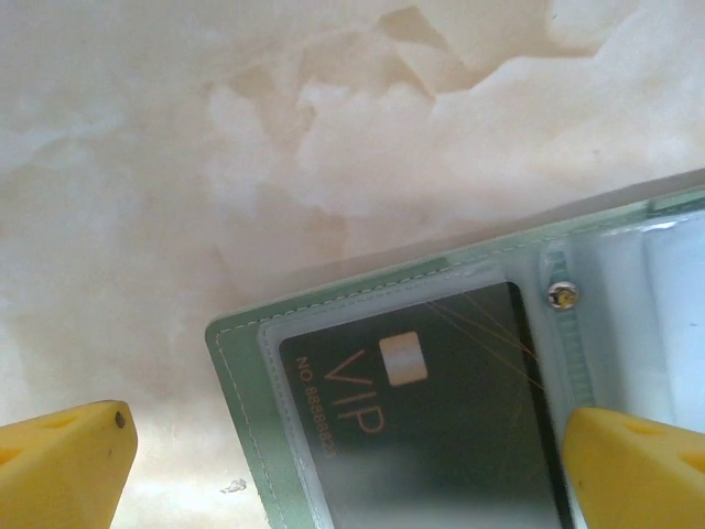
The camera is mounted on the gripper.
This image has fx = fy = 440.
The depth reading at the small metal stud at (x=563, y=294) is 9.7 centimetres.
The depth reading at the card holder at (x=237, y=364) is 10.2 centimetres.
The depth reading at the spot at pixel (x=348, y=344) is 9.6 centimetres.
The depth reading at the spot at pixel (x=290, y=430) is 10.1 centimetres.
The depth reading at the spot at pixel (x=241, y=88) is 10.0 centimetres.
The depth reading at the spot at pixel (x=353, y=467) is 10.1 centimetres.
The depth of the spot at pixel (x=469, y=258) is 9.9 centimetres.
